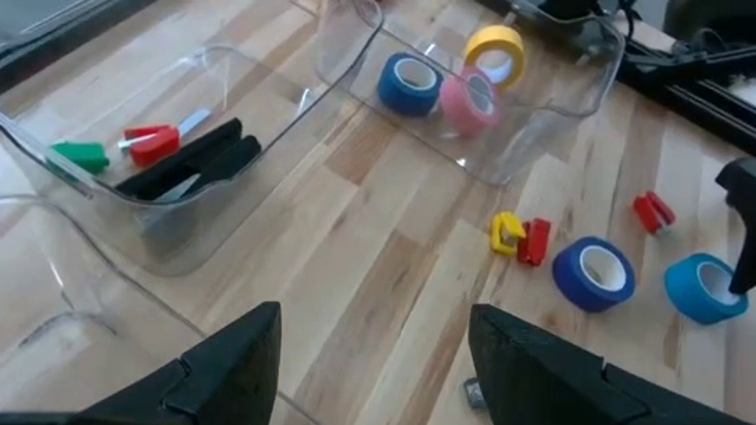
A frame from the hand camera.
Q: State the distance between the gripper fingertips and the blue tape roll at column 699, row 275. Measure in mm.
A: 448 millimetres
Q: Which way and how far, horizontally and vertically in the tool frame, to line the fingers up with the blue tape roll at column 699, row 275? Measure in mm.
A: 327 millimetres right and 105 millimetres down
